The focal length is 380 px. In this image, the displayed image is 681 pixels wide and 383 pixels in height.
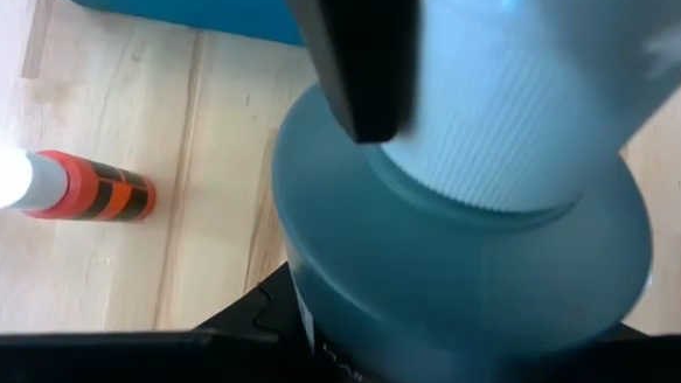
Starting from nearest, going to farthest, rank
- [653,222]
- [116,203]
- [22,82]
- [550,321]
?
[550,321] < [116,203] < [653,222] < [22,82]

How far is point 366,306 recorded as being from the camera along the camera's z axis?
0.050 m

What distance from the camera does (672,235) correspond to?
0.249 meters

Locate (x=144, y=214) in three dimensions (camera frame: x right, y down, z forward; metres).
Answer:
(-0.129, 0.015, 0.253)

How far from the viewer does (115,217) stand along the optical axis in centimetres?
22.7

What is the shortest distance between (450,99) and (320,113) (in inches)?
1.07

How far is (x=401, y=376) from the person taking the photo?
2.37 inches

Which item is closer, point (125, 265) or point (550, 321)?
point (550, 321)

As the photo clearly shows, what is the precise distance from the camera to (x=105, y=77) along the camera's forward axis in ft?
0.886

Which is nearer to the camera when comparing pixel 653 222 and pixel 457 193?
pixel 457 193

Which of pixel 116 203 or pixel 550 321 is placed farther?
pixel 116 203

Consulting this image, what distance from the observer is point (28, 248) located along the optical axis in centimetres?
25.8

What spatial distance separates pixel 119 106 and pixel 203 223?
4.02 inches

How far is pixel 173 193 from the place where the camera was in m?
0.261

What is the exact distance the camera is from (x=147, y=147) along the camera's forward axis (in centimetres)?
26.4

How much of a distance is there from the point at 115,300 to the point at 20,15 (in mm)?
213

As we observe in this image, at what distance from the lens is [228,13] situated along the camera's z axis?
24.1 cm

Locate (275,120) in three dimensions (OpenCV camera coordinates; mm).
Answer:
(-45, -49, 265)

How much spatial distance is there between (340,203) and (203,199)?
0.223m

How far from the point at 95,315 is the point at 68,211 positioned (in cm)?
10.0

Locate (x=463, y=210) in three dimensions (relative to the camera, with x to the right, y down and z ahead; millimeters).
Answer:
(18, 3, 55)

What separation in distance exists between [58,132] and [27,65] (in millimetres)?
54

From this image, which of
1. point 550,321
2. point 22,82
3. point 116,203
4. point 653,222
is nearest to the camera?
point 550,321
